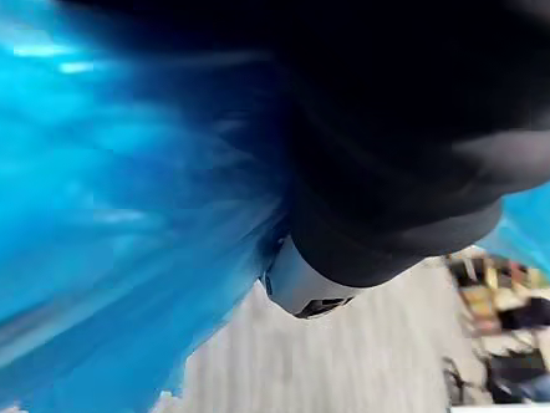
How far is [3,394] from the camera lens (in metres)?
0.106

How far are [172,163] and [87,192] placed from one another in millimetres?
20

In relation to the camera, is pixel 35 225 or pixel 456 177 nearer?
pixel 456 177

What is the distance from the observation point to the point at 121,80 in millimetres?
81

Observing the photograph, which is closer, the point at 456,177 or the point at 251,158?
the point at 456,177

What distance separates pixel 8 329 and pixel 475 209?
0.108m

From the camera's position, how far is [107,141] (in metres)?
0.088

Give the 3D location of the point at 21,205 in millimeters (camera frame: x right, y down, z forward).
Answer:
(-55, 0, 87)

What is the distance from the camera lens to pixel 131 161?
0.091 meters

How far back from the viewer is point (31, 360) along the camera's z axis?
0.102 m

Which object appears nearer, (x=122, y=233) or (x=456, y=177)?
(x=456, y=177)

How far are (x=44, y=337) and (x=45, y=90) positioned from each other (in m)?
0.061

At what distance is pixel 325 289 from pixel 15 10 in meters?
0.096

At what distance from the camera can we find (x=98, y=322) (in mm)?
107

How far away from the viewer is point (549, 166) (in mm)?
64

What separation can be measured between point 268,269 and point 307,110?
69 mm

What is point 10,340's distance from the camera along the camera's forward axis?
0.092 metres

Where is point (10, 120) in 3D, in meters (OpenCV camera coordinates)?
(-0.054, -0.017, 0.084)

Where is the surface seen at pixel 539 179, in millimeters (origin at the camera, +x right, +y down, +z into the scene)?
(48, -5, 65)

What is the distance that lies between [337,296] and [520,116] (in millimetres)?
78

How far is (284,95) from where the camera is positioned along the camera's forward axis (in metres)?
0.087
